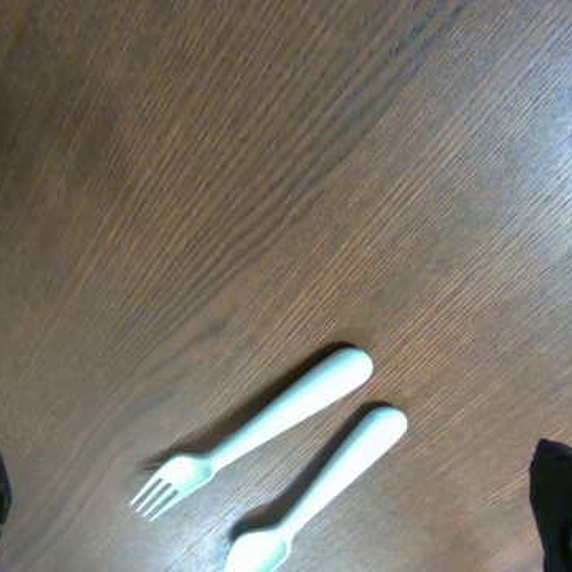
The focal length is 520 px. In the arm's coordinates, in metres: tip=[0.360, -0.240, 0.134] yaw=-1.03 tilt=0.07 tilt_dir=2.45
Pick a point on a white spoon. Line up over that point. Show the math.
White spoon: pixel (272, 539)
Spot straight below the gripper: (278, 222)
Error right in the image ≈ 0.000 m
Error up in the image ≈ -0.195 m
Image right, in the arm's axes = (cos(yaw), sin(yaw)) = (cos(-1.03), sin(-1.03)) = (0.515, -0.857)
Image up, in the arm's axes = (-sin(yaw), cos(yaw)) = (0.857, 0.515)
Move = error right × image right + error up × image up = 0.000 × (0.515, -0.857) + (-0.195) × (0.857, 0.515) = (-0.167, -0.100) m
Goal = tip + move = (0.360, -0.240) + (-0.167, -0.100) = (0.193, -0.340) m
Distance to move = √((-0.167)² + (-0.100)²) = 0.195 m
Lined up before moving (within 0.02 m)? 0.195 ≥ 0.02, so no
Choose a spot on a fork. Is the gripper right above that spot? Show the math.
Fork: pixel (340, 374)
Spot straight below the gripper: (278, 222)
Error right in the image ≈ 0.031 m
Error up in the image ≈ -0.073 m
Image right, in the arm's axes = (cos(yaw), sin(yaw)) = (cos(-1.03), sin(-1.03)) = (0.515, -0.857)
Image up, in the arm's axes = (-sin(yaw), cos(yaw)) = (0.857, 0.515)
Move = error right × image right + error up × image up = 0.031 × (0.515, -0.857) + (-0.073) × (0.857, 0.515) = (-0.047, -0.064) m
Goal = tip + move = (0.360, -0.240) + (-0.047, -0.064) = (0.313, -0.304) m
Distance to move = √((-0.047)² + (-0.064)²) = 0.079 m
Lined up (within 0.02 m)? 0.079 ≥ 0.02, so no
